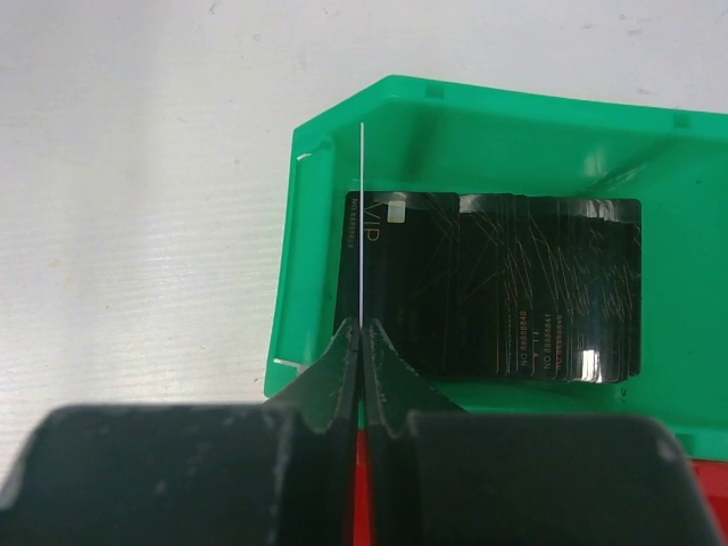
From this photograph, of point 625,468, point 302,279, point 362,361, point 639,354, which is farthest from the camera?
point 639,354

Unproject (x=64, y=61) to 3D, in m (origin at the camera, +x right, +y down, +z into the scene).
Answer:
(-0.158, -0.114, 0.231)

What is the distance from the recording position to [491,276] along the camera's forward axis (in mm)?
202

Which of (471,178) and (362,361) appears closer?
(362,361)

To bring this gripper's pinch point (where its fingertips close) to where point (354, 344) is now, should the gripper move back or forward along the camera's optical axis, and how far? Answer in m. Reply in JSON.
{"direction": "back", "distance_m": 0.030}

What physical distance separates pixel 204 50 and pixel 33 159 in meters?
0.104

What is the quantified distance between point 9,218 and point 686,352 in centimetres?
31.3

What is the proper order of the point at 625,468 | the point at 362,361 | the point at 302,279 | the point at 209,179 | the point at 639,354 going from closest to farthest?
the point at 625,468 < the point at 362,361 < the point at 302,279 < the point at 639,354 < the point at 209,179

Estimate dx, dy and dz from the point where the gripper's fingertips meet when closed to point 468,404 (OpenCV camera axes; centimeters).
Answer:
(4.2, 3.2, 2.5)

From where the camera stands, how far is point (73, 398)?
209 millimetres

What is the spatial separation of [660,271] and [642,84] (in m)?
0.118

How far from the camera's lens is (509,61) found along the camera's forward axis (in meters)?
0.241

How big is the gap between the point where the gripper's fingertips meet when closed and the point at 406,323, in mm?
54

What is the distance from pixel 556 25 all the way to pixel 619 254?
136mm

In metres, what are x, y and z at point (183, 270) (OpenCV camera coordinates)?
(-0.090, -0.004, 0.219)

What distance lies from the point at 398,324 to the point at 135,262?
133 mm

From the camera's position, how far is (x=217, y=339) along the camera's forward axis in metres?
0.216

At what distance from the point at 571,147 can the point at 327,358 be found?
12.6cm

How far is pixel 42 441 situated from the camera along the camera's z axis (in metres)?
0.032

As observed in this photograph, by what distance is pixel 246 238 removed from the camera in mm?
223

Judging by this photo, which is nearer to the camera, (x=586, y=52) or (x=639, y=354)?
(x=639, y=354)

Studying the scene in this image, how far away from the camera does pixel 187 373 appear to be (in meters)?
0.213

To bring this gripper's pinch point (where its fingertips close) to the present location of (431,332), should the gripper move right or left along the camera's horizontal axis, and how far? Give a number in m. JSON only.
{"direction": "right", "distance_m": 0.031}

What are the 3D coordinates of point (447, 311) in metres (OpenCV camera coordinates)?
(0.037, 0.015, 0.200)

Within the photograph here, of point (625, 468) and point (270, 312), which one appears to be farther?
point (270, 312)

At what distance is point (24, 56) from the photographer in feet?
0.756

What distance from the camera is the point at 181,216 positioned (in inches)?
8.78
